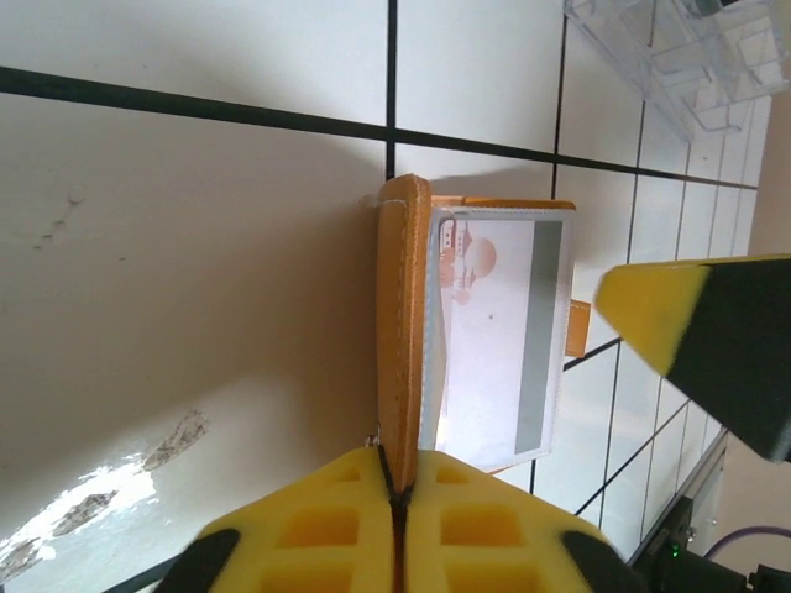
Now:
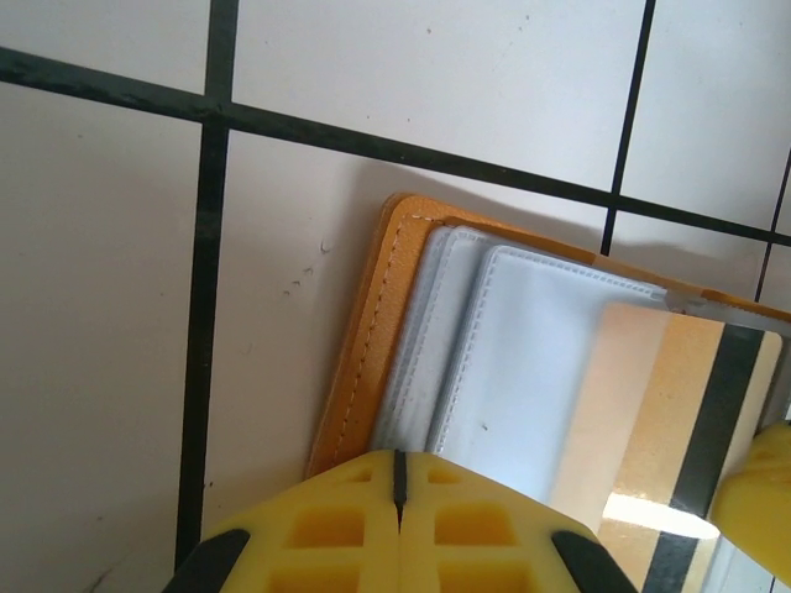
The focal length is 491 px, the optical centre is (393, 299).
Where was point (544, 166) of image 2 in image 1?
[309, 105]
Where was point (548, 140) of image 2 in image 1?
[308, 80]
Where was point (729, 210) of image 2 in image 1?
[513, 134]
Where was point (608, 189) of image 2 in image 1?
[383, 123]
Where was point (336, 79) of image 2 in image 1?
[44, 27]
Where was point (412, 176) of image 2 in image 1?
[161, 123]
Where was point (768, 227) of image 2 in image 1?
[551, 148]
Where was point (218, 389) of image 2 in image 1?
out of view
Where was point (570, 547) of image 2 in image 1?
on the gripper
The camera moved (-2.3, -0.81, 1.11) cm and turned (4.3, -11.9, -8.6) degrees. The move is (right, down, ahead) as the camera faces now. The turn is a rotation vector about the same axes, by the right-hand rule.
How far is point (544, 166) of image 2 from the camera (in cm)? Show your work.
Same point in image 1: (309, 105)
Lens distortion: small
Corrected for the turn = (309, 105) rotated by (-4.3, 11.9, 8.6) degrees = (438, 145)
Disparity in x = 438 - 544 = -106 px
Pixels from centre = 438 - 393 = 45 px
Depth = (focal length × move right - pixels from centre × move ahead) / disparity = (491 × (-2.3) - 45 × 1.11) / (-106) = (-1129.3 - 49.95) / (-106) = -1179.25 / (-106) = 11.1 cm
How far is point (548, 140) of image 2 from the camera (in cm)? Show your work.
Same point in image 1: (308, 80)
Lens distortion: small
Corrected for the turn = (308, 80) rotated by (-4.3, 11.9, 8.6) degrees = (441, 122)
Disparity in x = 441 - 548 = -107 px
Pixels from centre = 441 - 393 = 48 px
Depth = (focal length × move right - pixels from centre × move ahead) / disparity = (491 × (-2.3) - 48 × 1.11) / (-107) = (-1129.3 - 53.28) / (-107) = -1182.58 / (-107) = 11.1 cm
